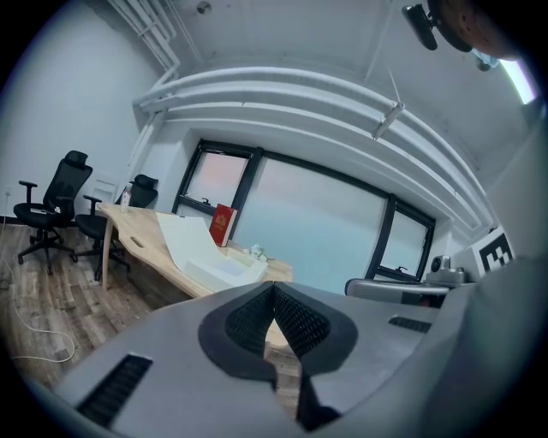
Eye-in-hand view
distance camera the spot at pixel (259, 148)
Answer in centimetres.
139.5 centimetres.
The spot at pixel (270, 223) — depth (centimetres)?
143.5 centimetres.
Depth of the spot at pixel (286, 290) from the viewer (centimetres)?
9.9 centimetres.
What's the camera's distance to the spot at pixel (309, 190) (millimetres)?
1406 millimetres.
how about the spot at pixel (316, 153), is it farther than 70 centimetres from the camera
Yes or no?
Yes.
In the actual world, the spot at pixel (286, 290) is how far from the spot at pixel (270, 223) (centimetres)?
133.6 centimetres.
